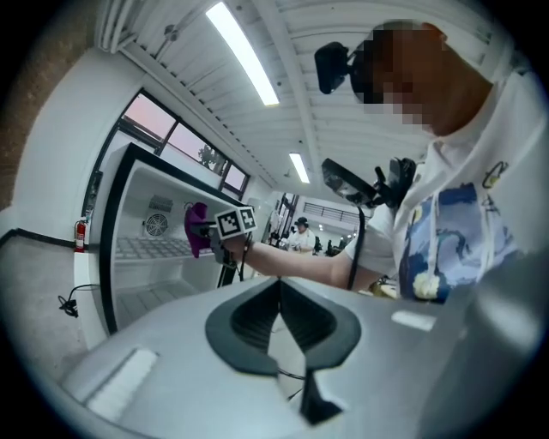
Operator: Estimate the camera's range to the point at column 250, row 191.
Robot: 359.5 cm
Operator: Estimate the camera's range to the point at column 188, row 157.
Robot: 206.9 cm
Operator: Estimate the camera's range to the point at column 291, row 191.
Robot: 394.1 cm
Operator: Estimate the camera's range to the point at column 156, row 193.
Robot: 31.3 cm
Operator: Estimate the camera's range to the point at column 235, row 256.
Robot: 31.8 cm
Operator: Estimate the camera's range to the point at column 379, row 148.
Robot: 147.1 cm
